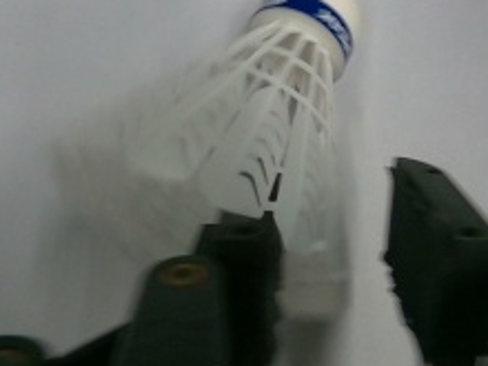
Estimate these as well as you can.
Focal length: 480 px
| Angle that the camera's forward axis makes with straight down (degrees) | 8 |
